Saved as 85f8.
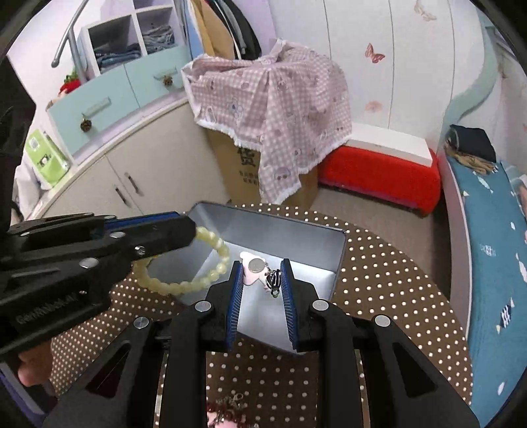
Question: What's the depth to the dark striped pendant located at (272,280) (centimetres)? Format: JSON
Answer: {"answer_cm": 12.1}

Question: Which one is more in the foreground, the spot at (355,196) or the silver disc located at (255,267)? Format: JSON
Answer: {"answer": "silver disc located at (255,267)"}

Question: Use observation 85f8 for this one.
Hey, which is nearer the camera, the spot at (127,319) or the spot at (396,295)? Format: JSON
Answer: {"answer": "spot at (396,295)"}

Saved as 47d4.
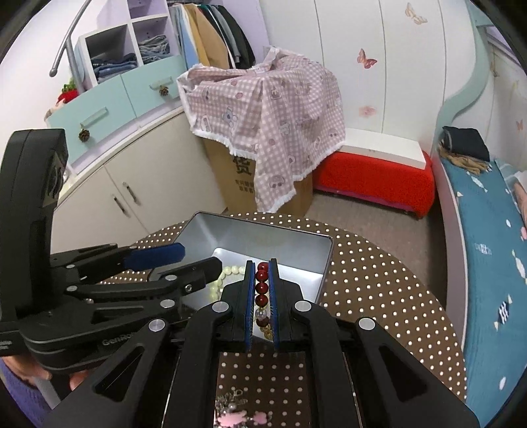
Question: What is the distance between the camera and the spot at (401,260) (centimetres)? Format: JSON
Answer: {"answer_cm": 88.5}

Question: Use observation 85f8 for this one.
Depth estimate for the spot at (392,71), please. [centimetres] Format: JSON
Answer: {"answer_cm": 77.3}

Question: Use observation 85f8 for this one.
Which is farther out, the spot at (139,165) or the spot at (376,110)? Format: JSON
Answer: {"answer": "spot at (376,110)"}

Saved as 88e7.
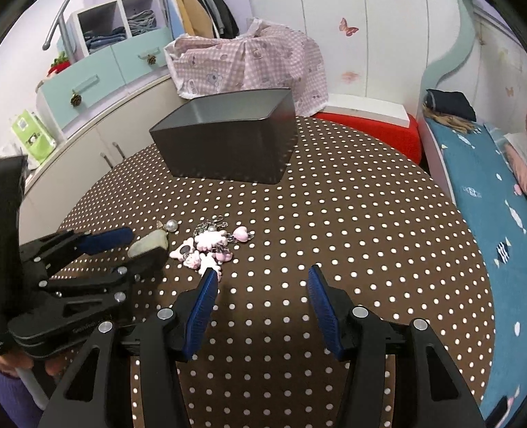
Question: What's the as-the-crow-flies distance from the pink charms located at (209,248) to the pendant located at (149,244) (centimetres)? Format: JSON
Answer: {"answer_cm": 6.1}

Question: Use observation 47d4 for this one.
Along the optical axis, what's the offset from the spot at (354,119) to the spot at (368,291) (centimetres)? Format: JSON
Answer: {"answer_cm": -98.0}

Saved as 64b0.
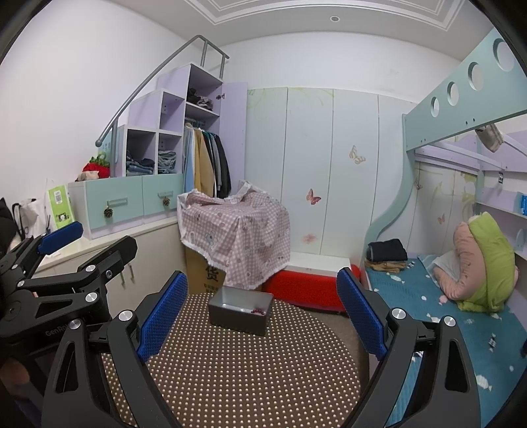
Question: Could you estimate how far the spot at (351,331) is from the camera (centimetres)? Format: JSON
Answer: {"answer_cm": 125.3}

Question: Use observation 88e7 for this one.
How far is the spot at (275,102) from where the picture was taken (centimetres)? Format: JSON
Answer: {"answer_cm": 20.5}

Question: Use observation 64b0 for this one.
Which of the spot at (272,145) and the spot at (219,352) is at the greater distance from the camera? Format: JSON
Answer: {"answer": "spot at (272,145)"}

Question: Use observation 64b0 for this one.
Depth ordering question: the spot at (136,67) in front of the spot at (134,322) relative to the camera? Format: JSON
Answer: {"answer": false}

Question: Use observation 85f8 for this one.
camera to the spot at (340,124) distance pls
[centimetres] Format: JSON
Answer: {"answer_cm": 97.1}

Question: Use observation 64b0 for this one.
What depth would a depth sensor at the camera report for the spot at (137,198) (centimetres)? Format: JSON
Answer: {"answer_cm": 102.8}

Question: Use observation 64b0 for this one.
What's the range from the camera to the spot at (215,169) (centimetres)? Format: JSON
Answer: {"answer_cm": 161.1}

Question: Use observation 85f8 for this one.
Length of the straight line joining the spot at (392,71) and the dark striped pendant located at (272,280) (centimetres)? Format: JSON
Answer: {"answer_cm": 137.7}

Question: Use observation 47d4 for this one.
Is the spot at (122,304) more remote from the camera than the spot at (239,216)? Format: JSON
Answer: {"answer": false}

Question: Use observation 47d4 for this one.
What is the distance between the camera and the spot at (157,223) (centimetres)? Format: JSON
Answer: {"answer_cm": 89.0}

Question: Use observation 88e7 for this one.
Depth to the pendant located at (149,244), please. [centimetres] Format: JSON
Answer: {"answer_cm": 16.7}

